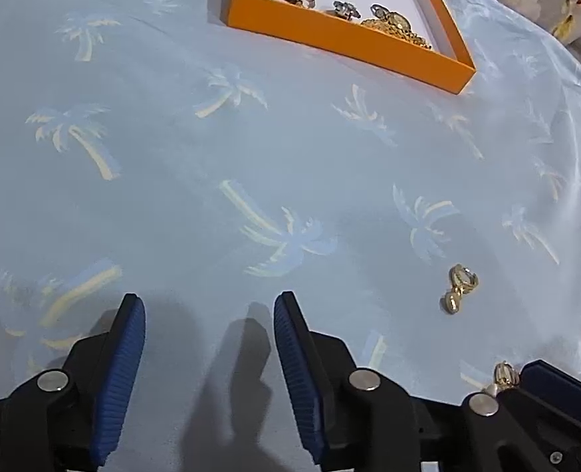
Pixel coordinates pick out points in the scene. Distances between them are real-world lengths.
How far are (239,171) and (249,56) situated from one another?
10.8 cm

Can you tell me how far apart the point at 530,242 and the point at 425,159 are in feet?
0.289

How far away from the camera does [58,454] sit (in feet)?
0.189

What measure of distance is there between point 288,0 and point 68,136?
0.236m

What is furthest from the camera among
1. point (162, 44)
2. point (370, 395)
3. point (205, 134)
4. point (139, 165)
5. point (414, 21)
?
point (414, 21)

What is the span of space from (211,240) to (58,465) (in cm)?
10.5

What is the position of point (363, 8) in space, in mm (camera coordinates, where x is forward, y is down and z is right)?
(336, -206, 77)

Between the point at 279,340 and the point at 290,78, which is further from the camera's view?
the point at 290,78

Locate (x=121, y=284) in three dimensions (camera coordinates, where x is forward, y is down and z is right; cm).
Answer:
(12.8, 1.7, -5.6)

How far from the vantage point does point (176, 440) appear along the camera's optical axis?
0.105m

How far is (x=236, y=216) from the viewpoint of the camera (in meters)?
0.162

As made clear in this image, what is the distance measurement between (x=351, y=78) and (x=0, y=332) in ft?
0.843

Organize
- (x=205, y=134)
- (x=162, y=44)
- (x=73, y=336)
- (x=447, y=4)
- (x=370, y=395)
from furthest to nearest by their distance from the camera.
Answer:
(x=447, y=4), (x=162, y=44), (x=205, y=134), (x=73, y=336), (x=370, y=395)

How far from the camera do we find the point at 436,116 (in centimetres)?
27.8

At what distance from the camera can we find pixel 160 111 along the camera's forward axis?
184 millimetres

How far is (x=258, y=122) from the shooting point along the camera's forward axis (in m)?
0.203

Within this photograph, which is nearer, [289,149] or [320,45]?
[289,149]

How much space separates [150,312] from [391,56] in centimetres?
25.9

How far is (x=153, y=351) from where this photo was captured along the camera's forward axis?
11.9cm

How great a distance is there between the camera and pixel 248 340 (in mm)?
133

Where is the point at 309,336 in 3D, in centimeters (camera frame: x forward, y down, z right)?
(10.0, 2.5, 0.5)

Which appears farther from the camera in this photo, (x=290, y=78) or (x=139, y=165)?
(x=290, y=78)

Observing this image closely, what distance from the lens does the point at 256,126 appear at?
0.201 meters
